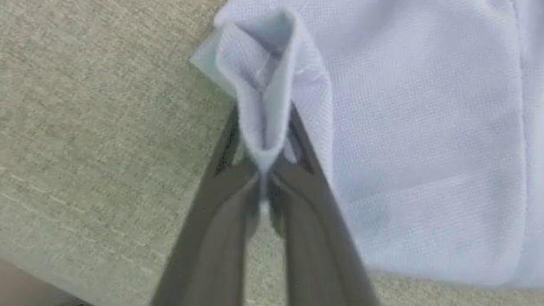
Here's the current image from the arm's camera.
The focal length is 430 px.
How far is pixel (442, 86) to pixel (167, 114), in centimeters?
8.8cm
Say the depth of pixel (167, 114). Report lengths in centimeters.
12.6cm
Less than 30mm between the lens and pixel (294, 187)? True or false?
false
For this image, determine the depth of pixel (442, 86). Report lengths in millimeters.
138mm
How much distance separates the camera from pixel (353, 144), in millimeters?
134mm
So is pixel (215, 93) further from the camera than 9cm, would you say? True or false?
true
